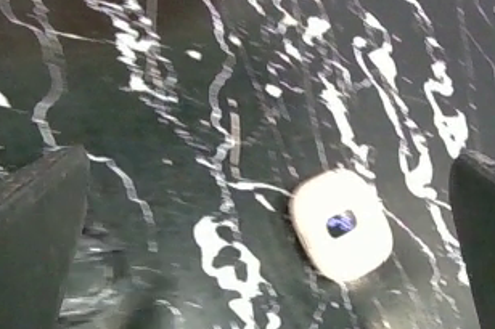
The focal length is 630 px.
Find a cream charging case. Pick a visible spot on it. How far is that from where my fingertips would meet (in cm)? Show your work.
Where the fingertips would meet: at (267, 164), depth ~ 14.9 cm
Cream charging case: at (339, 220), depth ~ 31.2 cm
Forward = object depth - fingertip depth = 31.2 - 14.9 = 16.3 cm
Right of the fingertips ~ 3.4 cm
Down from the fingertips ~ 4.9 cm
Distance = sqrt(forward**2 + right**2 + down**2) = sqrt(16.3**2 + 3.4**2 + 4.9**2) = 17.4 cm
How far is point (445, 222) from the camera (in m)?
0.364
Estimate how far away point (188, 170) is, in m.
0.317
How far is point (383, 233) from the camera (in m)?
0.322
